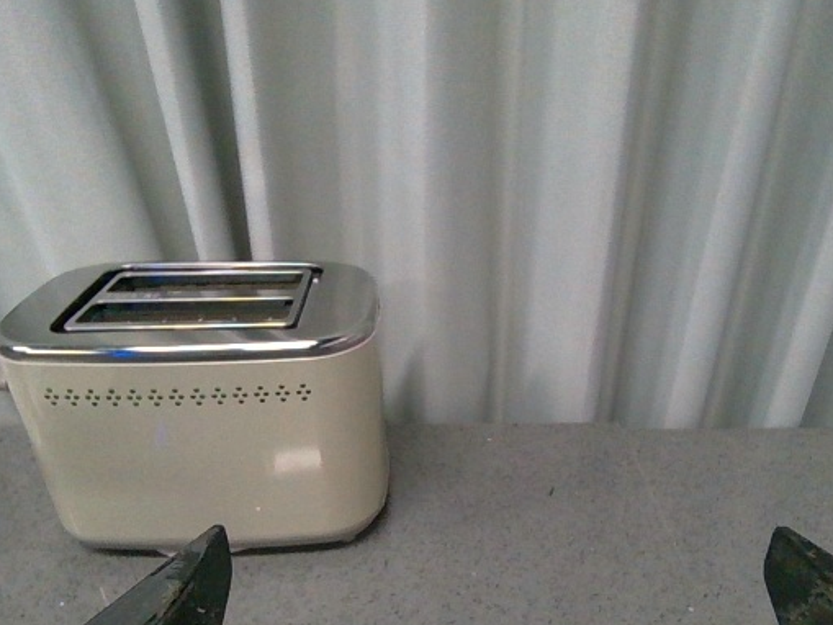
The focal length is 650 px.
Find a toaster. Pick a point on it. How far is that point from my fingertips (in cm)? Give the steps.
Where the fingertips would meet: pixel (482, 543), depth ≈ 10.0 cm
Toaster: pixel (202, 408), depth ≈ 41.9 cm
Ahead = object depth - fingertip depth = 41.9 - 10.0 = 31.9 cm
Right of the fingertips ≈ -15.5 cm
Down from the fingertips ≈ -1.5 cm
Distance = √(ahead² + right² + down²) = √(31.9² + (-15.5)² + (-1.5)²) = 35.5 cm
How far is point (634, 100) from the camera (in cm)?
50.0
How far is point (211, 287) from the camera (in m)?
0.497
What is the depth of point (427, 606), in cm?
45.7
